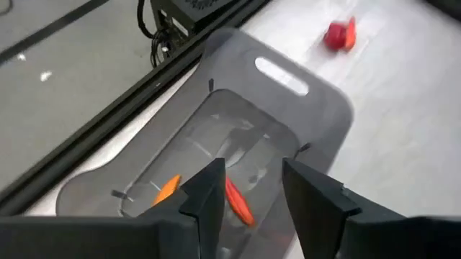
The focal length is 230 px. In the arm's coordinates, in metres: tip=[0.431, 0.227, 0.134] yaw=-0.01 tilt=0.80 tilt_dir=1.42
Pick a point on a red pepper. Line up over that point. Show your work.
Red pepper: pixel (235, 198)
Going straight down, the gripper lands at: (225, 208)
Offset right in the picture ~ 0.009 m
Offset up in the picture ~ 0.008 m
Picture right, in the arm's axes = (cos(yaw), sin(yaw)) = (cos(-0.01), sin(-0.01)) = (1.000, -0.010)
Picture up, in the arm's axes = (-sin(yaw), cos(yaw)) = (0.010, 1.000)
Move = offset right * picture right + offset up * picture up = 0.009 * (1.000, -0.010) + 0.008 * (0.010, 1.000) = (0.009, 0.008) m
Goal = tip + move = (0.431, 0.227) + (0.009, 0.008) = (0.440, 0.235) m
Length of the move = sqrt(0.009**2 + 0.008**2) = 0.012 m
Already lined up (within 0.02 m)? 0.012 < 0.02, so yes
